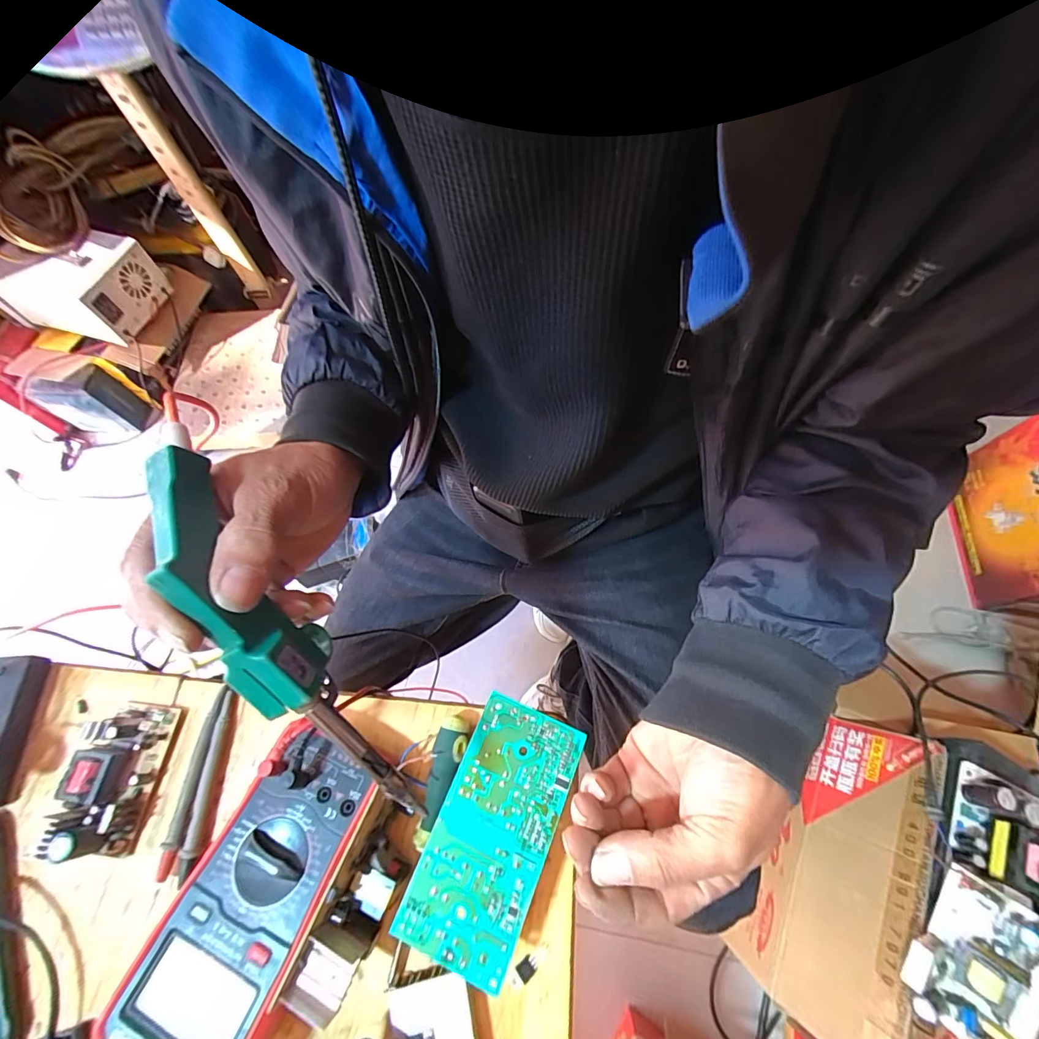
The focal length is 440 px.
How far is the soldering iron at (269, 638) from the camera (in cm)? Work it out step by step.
Opposite edges: (160, 448), (410, 811)
Physical size across the view ≈ 20.9 cm
Size in the image = sqrt((410 - 160)^2 + (811 - 448)^2) = 441 px
Distance = focal length * physical size / size in the image = 440 * 20.9 / 441 = 20.9 cm
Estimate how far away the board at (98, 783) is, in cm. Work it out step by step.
Opposite edges: (137, 703), (79, 858)
Physical size across the view ≈ 12.3 cm
Size in the image = sqrt((137 - 79)^2 + (858 - 703)^2) = 165 px
Distance = focal length * physical size / size in the image = 440 * 12.3 / 165 = 32.8 cm
